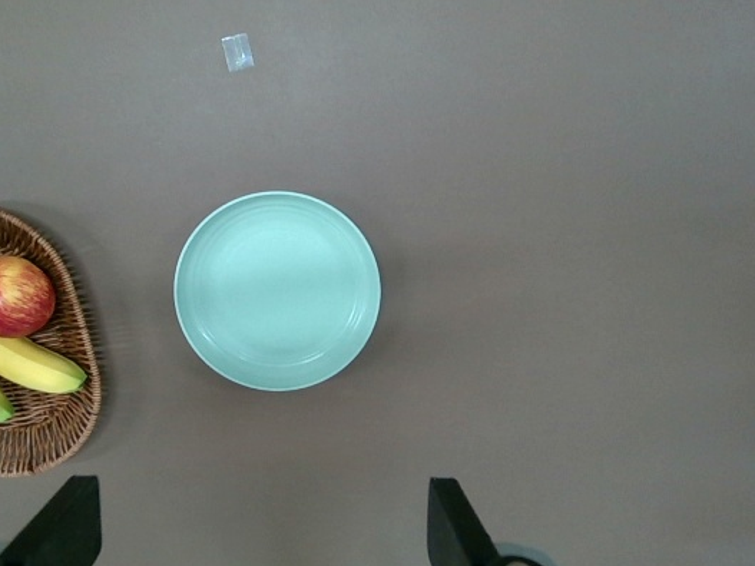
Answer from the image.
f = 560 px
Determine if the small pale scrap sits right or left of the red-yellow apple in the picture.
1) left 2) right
2
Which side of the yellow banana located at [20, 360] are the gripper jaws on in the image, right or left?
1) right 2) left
1
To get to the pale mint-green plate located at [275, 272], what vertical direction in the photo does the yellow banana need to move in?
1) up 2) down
1
